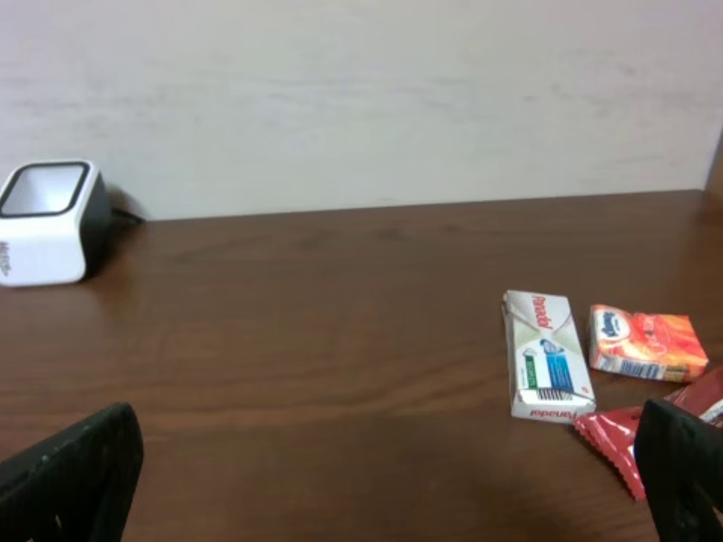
[INFO] estimated depth of the spot at pixel (x=598, y=214) (cm): 59.4
[INFO] d(the spot at pixel (x=574, y=366), the spot at pixel (x=2, y=161)) (cm): 61.9
[INFO] Euclidean the spot at pixel (x=323, y=188)–the spot at pixel (x=155, y=80) (cm): 21.6
[INFO] the spot at pixel (x=544, y=417) camera range (cm): 31.2
[INFO] distance from camera to the spot at pixel (x=574, y=366) (cm): 32.8
[INFO] the spot at pixel (x=2, y=161) z-depth (cm): 55.6
[INFO] the spot at pixel (x=155, y=80)-the spot at pixel (x=514, y=303) closer to camera: spot at pixel (x=514, y=303)
[INFO] distance camera to the spot at pixel (x=323, y=188) (cm): 60.8
